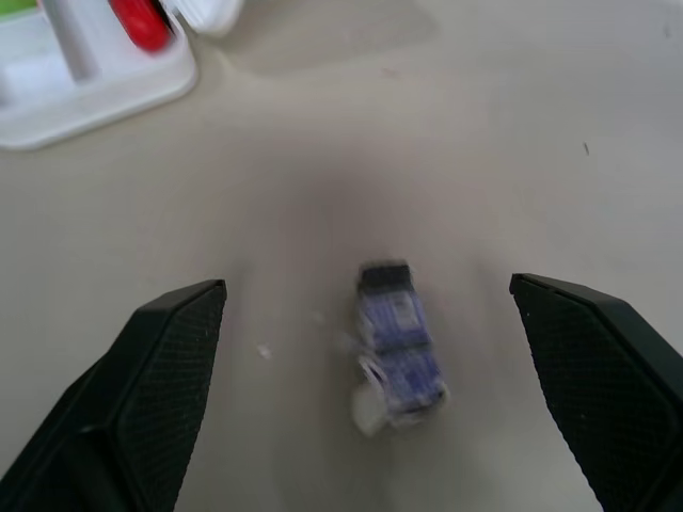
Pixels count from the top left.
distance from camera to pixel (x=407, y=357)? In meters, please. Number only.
0.112
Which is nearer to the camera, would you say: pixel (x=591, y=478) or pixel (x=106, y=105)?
pixel (x=591, y=478)
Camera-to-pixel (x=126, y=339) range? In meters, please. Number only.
0.066
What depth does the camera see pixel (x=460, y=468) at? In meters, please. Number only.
0.107
